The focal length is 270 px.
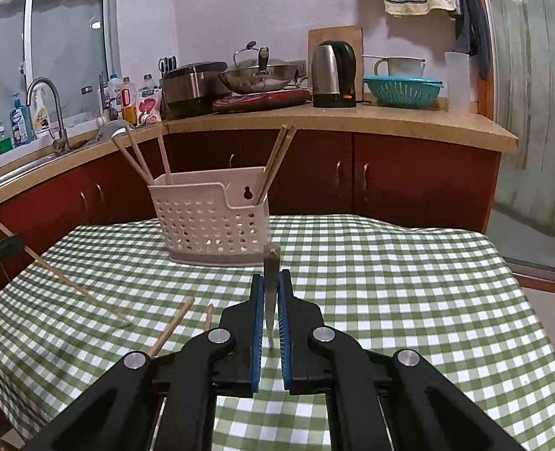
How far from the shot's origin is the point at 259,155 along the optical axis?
80.4cm

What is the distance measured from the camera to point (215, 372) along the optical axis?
0.229 feet

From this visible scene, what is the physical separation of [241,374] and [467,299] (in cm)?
37.1

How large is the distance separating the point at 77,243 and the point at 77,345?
366mm

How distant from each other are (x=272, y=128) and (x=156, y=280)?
0.508m

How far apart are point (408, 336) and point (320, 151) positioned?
20.75 inches

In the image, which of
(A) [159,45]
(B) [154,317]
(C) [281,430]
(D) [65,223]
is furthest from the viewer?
(A) [159,45]

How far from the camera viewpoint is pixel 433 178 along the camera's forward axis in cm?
56.1

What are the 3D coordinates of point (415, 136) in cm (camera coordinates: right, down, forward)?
(30.7, -19.4, 52.9)

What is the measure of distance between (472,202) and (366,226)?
0.295 m

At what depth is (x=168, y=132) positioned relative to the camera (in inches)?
38.06

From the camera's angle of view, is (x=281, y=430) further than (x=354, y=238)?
No

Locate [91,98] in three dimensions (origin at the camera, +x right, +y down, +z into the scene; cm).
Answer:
(-103.8, -70.2, 114.5)

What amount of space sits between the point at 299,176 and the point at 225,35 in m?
1.097

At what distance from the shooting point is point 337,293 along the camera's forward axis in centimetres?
36.2

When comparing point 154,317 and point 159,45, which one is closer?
point 154,317

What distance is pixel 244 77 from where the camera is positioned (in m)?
0.894

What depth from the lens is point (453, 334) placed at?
10.41 inches

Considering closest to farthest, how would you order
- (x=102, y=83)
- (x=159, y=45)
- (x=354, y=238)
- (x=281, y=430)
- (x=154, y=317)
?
(x=281, y=430)
(x=154, y=317)
(x=354, y=238)
(x=102, y=83)
(x=159, y=45)

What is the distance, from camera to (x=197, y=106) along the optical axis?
1032mm

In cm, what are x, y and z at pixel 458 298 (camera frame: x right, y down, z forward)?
(25.5, 10.5, 31.5)

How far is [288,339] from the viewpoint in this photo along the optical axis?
83mm

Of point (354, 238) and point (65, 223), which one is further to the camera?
point (65, 223)
